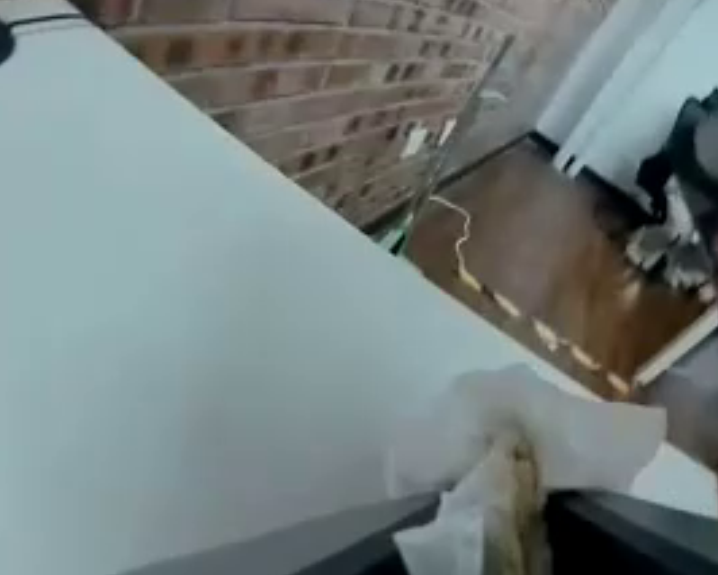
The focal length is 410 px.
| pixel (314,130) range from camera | 77.5 centimeters |
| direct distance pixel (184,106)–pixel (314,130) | 57.2 centimeters |
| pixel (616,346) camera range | 150.1 centimeters |
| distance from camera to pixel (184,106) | 23.5 centimeters |
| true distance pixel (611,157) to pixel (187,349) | 307.6 centimeters |
